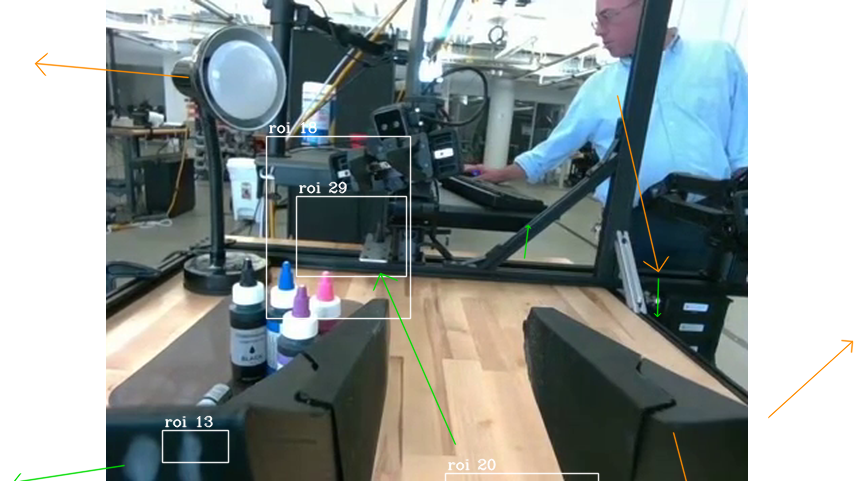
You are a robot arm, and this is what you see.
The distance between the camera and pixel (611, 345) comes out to 3.2 inches.
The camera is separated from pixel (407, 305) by 23.8 inches.
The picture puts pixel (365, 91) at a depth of 54.1 inches.
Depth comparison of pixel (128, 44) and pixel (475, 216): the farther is pixel (128, 44).
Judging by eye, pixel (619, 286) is 29.3 inches from the camera.
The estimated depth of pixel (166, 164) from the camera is 135.3 inches.
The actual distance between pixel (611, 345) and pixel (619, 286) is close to 28.6 inches.
